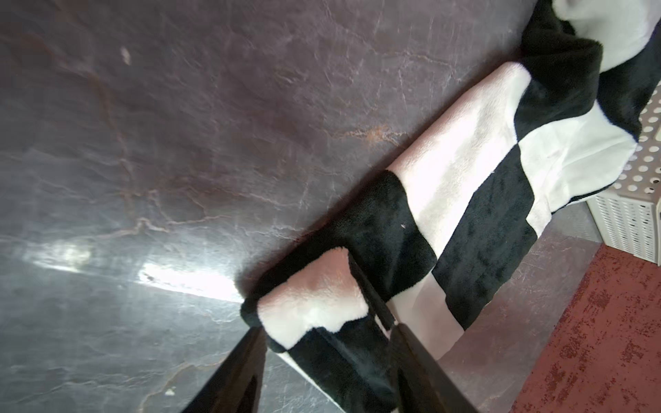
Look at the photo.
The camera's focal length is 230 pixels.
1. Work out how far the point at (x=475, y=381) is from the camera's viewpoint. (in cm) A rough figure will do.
Approximately 41 centimeters.
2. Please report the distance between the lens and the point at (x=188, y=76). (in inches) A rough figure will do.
Roughly 4 inches.
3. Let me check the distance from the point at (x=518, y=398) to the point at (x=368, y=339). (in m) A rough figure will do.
It comes to 0.75 meters.
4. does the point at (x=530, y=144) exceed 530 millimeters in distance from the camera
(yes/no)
No.
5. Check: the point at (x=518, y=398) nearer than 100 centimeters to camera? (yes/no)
Yes.
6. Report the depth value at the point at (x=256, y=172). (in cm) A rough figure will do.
About 14 centimeters.
